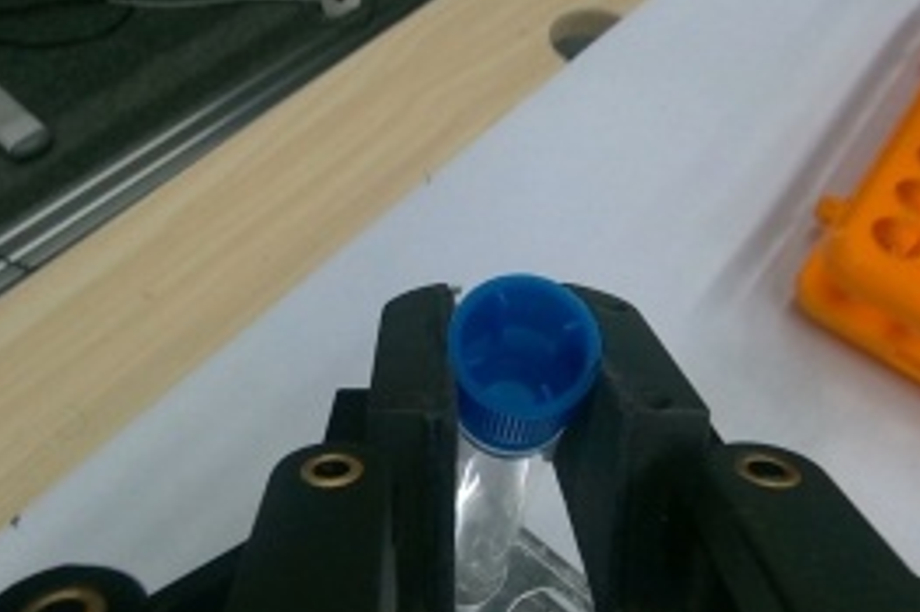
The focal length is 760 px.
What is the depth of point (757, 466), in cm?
7.2
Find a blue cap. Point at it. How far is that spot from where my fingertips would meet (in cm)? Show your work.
Where the fingertips would meet: pixel (498, 351), depth ≈ 11.4 cm
Blue cap: pixel (522, 326), depth ≈ 9.6 cm
Forward = object depth − fingertip depth = 9.6 − 11.4 = -1.8 cm
Right of the fingertips ≈ 0.2 cm
Down from the fingertips ≈ -0.4 cm
Straight-line distance = √(forward² + right² + down²) = √((-1.8)² + 0.2² + (-0.4)²) = 1.9 cm
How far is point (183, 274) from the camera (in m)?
0.32
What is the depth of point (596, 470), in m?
0.09
